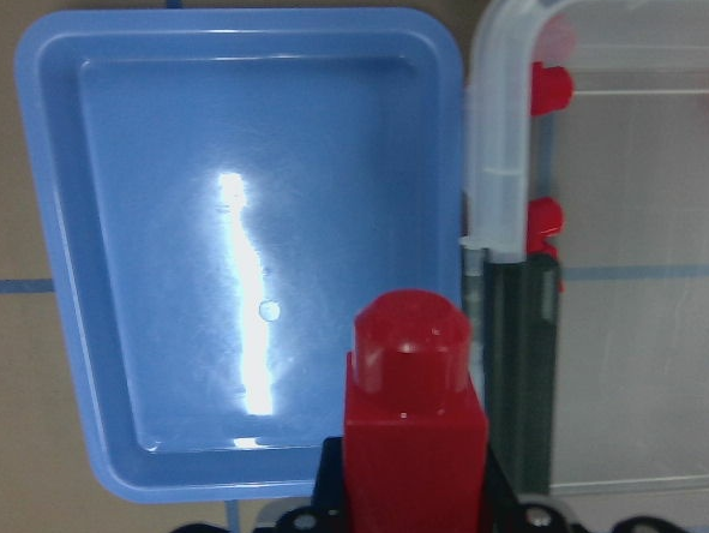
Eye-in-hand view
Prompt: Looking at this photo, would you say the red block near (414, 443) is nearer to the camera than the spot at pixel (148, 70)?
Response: yep

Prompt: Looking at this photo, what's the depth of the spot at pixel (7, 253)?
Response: 15 in

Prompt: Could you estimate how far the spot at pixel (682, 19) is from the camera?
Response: 11 in

